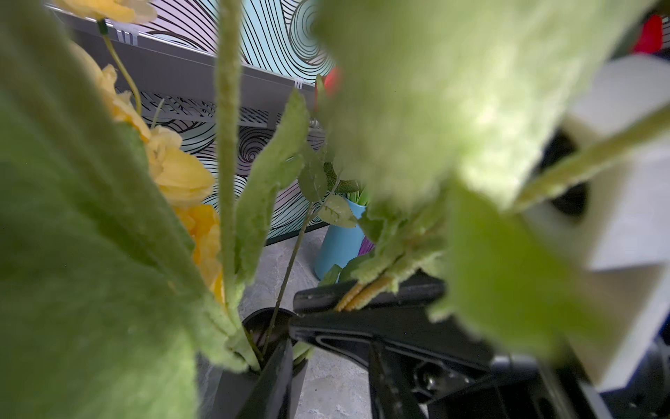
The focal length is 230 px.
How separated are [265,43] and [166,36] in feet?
0.54

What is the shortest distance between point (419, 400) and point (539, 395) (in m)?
0.05

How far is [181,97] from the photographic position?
38.8 cm

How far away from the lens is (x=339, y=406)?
1.234ft

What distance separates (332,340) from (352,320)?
0.02 metres

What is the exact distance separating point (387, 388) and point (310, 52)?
590 mm

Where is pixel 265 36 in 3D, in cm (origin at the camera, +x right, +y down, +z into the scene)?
(-12.1, -30.9, 43.5)

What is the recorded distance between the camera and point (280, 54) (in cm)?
47.3

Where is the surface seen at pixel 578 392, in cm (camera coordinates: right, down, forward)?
(8.4, 5.6, 7.9)

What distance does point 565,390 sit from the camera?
0.08 m

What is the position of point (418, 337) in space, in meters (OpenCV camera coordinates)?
(0.034, 0.045, 0.092)

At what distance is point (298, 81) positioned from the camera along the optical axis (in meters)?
0.52

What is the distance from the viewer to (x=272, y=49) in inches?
17.96

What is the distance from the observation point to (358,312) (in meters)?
0.10

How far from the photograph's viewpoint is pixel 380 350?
8.4 centimetres

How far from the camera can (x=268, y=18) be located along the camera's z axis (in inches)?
16.64
